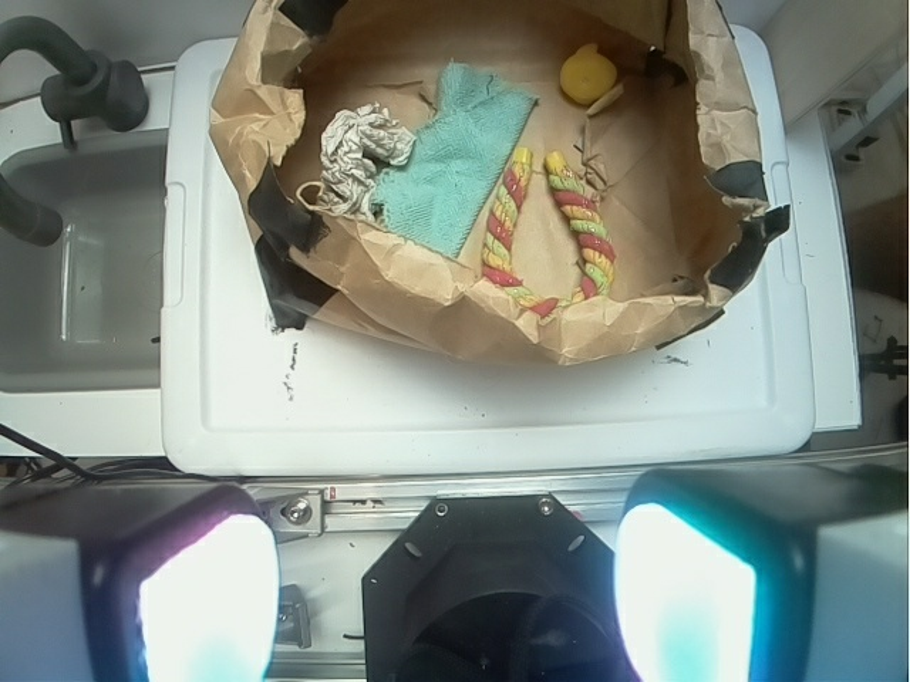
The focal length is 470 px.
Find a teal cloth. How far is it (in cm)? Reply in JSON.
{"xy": [457, 157], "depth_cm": 29.5}
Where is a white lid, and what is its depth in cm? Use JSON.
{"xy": [468, 405], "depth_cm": 29.1}
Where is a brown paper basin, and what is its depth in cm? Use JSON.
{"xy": [427, 291], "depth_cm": 18.1}
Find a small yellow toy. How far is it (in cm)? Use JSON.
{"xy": [585, 73], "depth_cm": 28.7}
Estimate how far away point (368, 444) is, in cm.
29.0
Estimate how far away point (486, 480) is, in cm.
28.8
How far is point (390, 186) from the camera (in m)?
0.280
